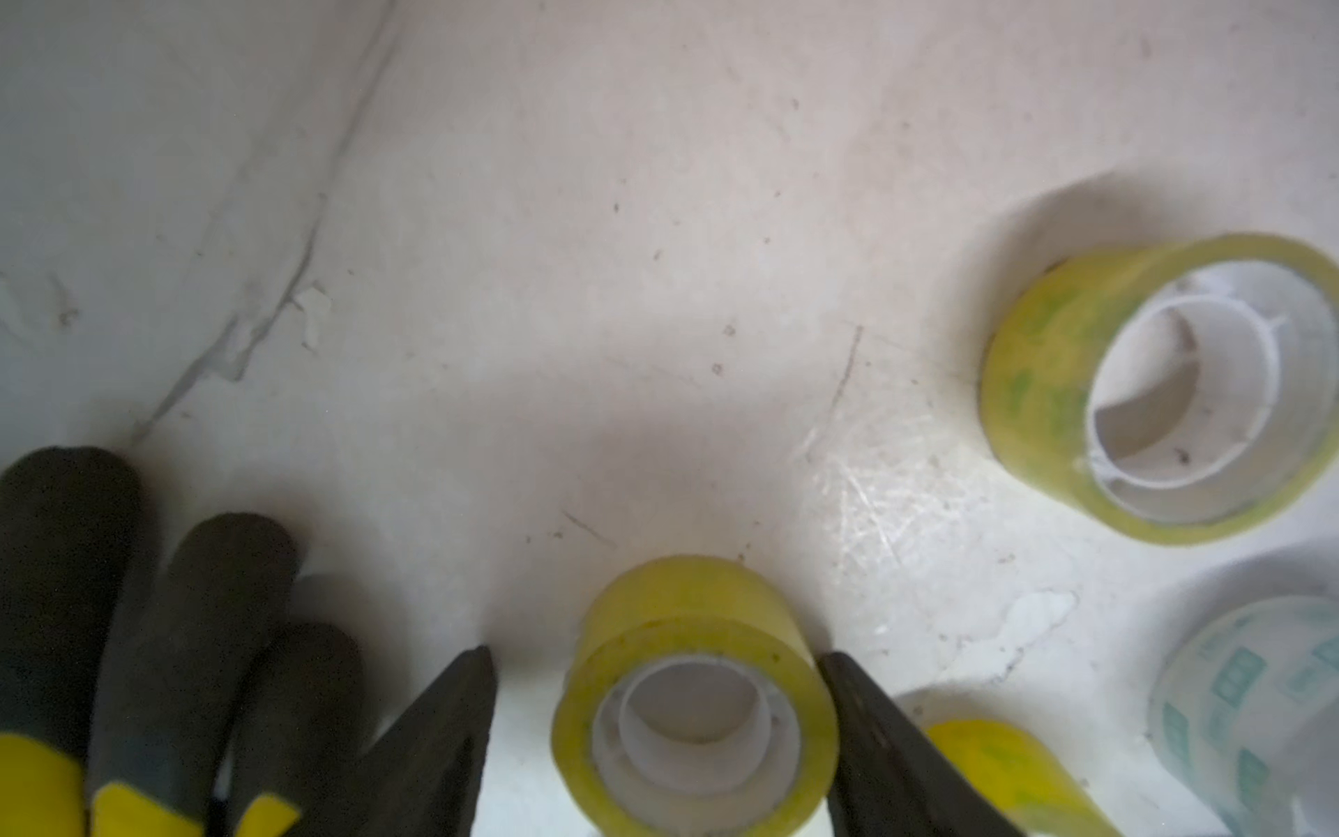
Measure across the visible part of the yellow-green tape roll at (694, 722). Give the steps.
True size: about 4.4 cm
Edges: (563, 696), (829, 696)
Size in the image = 829 - 563 = 266 px
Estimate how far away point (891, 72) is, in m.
0.07
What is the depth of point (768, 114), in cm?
7.5
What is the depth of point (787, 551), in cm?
9.1
